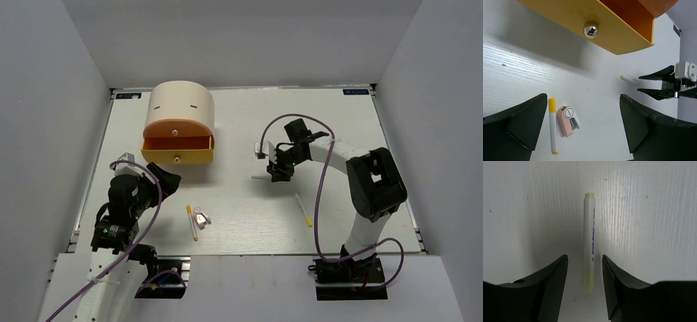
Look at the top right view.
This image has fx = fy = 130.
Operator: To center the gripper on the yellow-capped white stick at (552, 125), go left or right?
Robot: left
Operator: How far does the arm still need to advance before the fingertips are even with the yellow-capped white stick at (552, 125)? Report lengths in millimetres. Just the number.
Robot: 25
